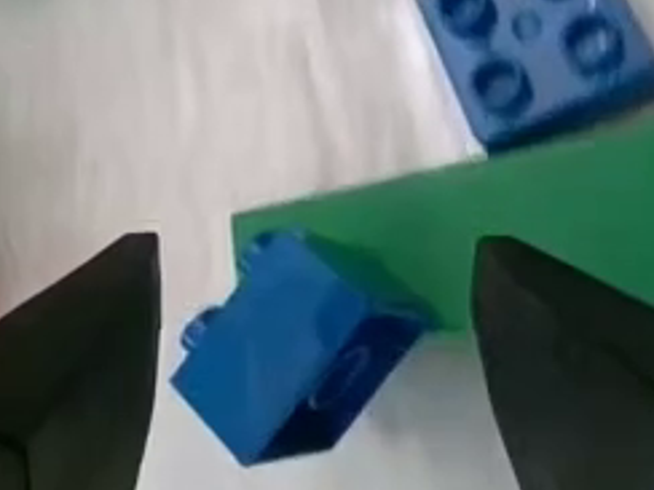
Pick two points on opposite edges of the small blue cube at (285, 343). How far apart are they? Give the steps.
Physical size ≈ 2.9 cm
Edge pixels: (229, 297), (362, 406)
Size in pixels = √((362 - 229)² + (406 - 297)²) = 172 px
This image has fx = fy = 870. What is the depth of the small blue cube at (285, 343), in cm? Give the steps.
Depth = focal length · physical size / size in pixels = 870 · 2.9 / 172 = 14.7 cm
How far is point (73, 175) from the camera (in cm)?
22.0
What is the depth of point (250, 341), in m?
0.138
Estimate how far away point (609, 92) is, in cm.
14.6
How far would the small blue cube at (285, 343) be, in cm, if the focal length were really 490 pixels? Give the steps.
Depth = focal length · physical size / size in pixels = 490 · 2.9 / 172 = 8.3 cm
